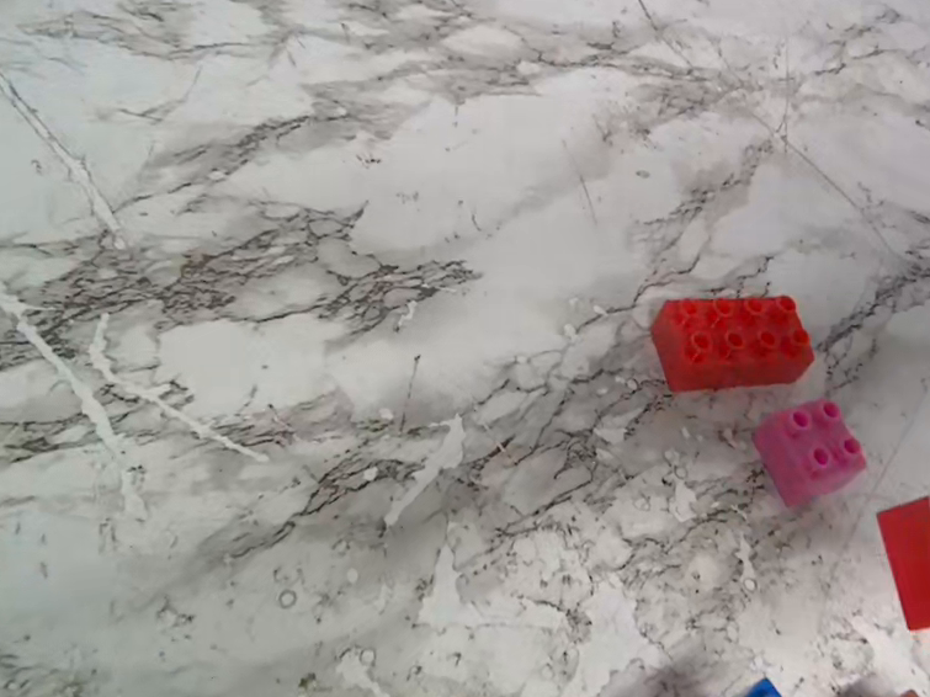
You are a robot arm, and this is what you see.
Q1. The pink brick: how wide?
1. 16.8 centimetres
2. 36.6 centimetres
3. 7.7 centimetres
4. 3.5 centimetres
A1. 4

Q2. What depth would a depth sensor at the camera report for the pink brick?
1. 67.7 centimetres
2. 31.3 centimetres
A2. 2

